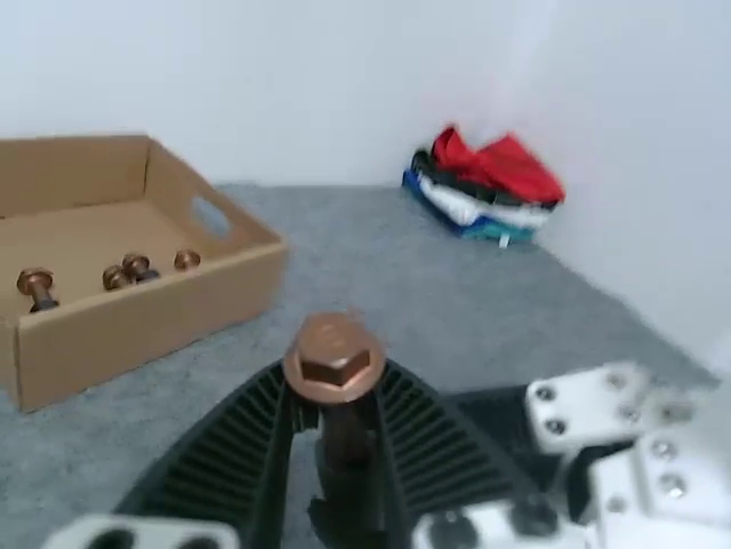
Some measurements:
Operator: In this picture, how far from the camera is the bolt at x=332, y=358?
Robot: 3.8 inches
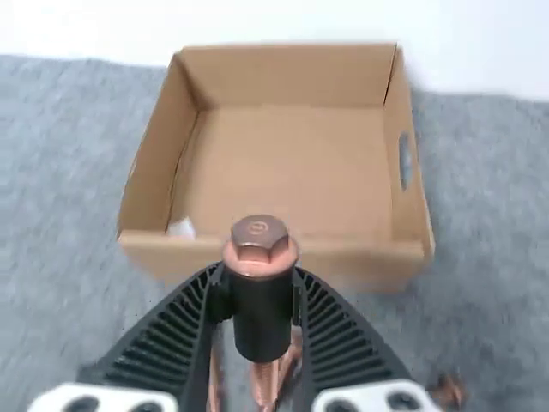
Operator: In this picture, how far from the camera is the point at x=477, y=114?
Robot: 14.4 inches
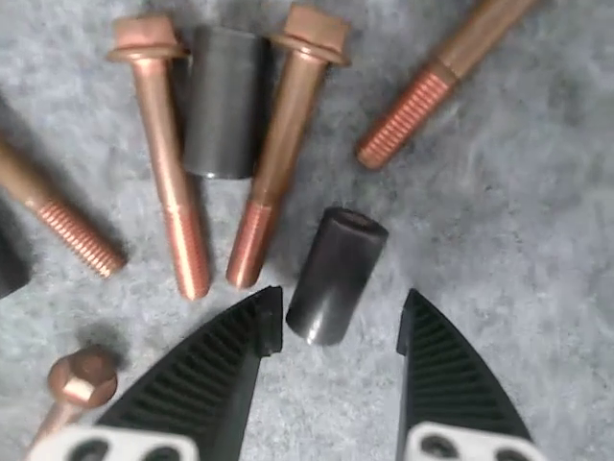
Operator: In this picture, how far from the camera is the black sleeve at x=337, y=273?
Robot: 4.3 inches
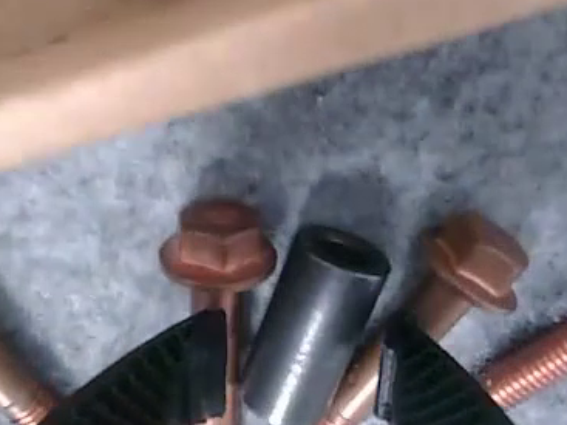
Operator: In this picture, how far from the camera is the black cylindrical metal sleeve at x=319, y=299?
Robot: 4.7 inches
